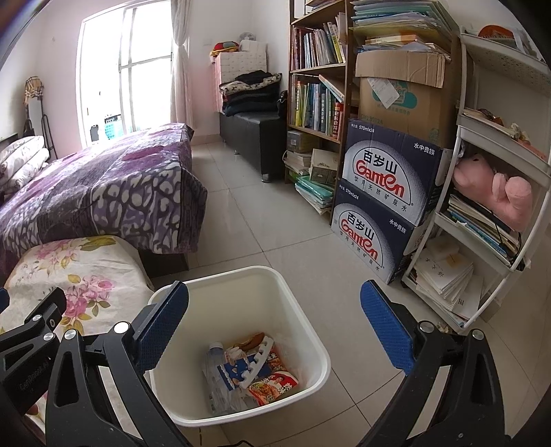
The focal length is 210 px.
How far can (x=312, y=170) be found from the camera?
2.840 feet

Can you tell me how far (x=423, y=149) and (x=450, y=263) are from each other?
0.398m

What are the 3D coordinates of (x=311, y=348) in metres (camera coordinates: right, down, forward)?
(0.048, 0.165, 0.247)

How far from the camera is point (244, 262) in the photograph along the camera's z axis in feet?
2.398

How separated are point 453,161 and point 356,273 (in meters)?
0.484

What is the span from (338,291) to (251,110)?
4.863 ft

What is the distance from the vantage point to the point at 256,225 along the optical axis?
91.9cm

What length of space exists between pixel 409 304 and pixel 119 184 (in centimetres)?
94.2

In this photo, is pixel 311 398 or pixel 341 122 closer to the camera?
pixel 311 398

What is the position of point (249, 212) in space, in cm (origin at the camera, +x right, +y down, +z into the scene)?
(-12.6, -6.0, 100.3)

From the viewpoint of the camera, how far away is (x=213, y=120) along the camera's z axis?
218.5 centimetres

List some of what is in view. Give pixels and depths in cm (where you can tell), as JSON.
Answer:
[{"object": "bookshelf", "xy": [317, 103], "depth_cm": 87.0}, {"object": "white rack", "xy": [492, 213]}, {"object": "black bench", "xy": [251, 138], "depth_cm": 121.2}, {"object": "white plastic bin", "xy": [303, 316], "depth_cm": 27.2}]

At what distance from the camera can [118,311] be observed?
25.1 centimetres

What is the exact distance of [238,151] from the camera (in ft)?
5.313

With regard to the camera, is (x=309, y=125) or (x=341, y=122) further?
(x=309, y=125)

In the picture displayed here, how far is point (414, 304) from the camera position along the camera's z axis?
553mm

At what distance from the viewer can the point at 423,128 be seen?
0.413 meters

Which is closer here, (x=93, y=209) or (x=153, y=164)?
(x=93, y=209)
